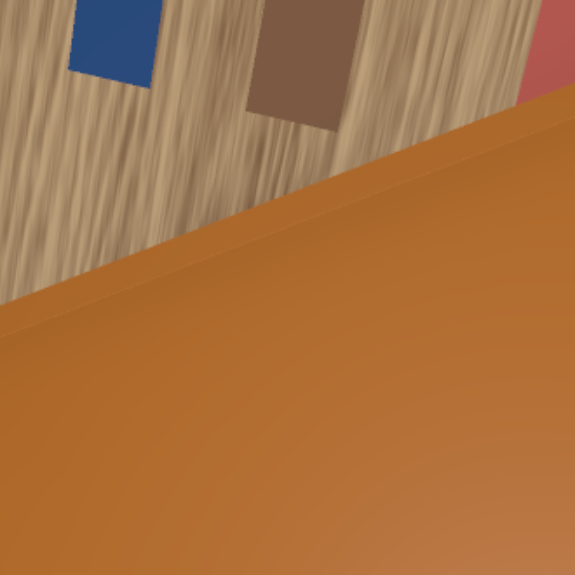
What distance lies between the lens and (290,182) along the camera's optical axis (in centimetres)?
16.9

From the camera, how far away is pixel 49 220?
177mm

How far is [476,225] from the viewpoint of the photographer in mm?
162

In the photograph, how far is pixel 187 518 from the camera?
17.8cm

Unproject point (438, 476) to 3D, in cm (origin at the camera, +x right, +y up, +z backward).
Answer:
(3.7, -4.6, -16.9)

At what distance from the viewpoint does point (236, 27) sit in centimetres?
16.7

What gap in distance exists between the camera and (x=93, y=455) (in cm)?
17.9

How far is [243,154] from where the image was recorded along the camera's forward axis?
170 mm

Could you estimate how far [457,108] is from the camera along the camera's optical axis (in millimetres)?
163

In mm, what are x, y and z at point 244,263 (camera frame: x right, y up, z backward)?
(-10, 5, -169)
